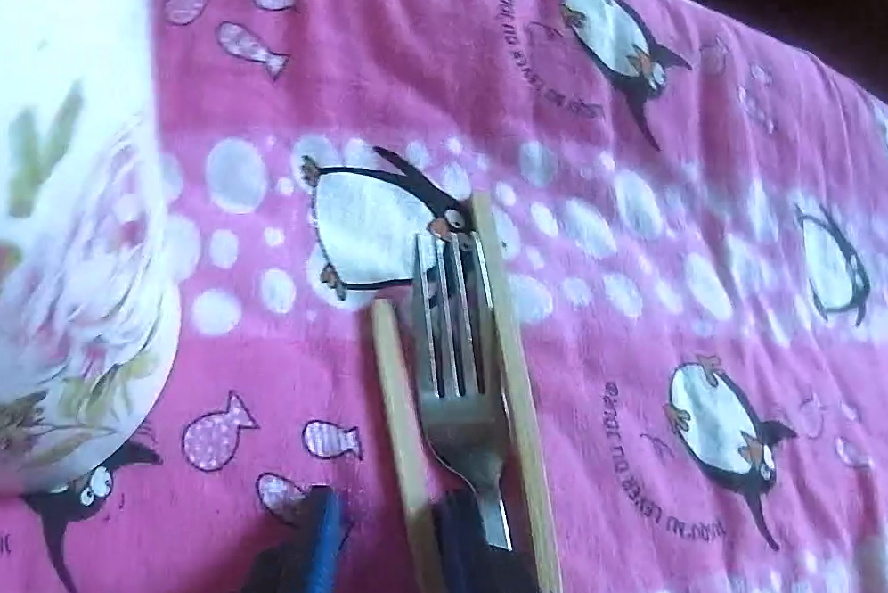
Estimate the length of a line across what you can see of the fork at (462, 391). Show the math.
Physical size ≈ 2.1 cm
Endpoints: (417, 398), (500, 386)
Size in the image = sqrt((500 - 417)^2 + (398 - 386)^2) = 84 px
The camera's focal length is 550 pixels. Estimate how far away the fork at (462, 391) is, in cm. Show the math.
Distance = focal length * physical size / size in the image = 550 * 2.1 / 84 = 13.8 cm
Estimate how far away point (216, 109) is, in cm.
15.8
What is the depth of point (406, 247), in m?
0.154
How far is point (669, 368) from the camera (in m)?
0.148
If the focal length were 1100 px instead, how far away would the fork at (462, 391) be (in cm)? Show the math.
Distance = focal length * physical size / size in the image = 1100 * 2.1 / 84 = 27.5 cm
